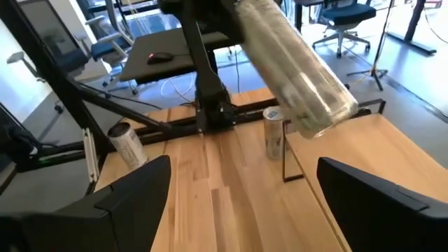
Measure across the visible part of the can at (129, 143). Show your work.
True span ≈ 5.5 cm
Edge pixels: (118, 151), (138, 138)
Apparent span = √((138 − 118)² + (151 − 138)²) = 24 px
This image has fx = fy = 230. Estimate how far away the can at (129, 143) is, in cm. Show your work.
Distance = focal length × true span / apparent span = 230 × 5.5 / 24 = 52.7 cm
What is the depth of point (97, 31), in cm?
296.4
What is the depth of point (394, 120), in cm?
184.8
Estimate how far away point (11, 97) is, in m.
2.575
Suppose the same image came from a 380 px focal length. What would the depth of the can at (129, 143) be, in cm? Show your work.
Distance = focal length × true span / apparent span = 380 × 5.5 / 24 = 87.1 cm
